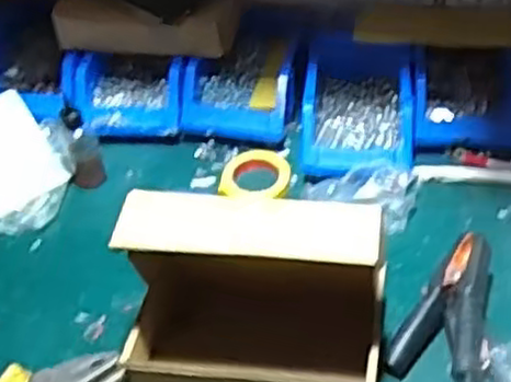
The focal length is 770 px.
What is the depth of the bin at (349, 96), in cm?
84.8
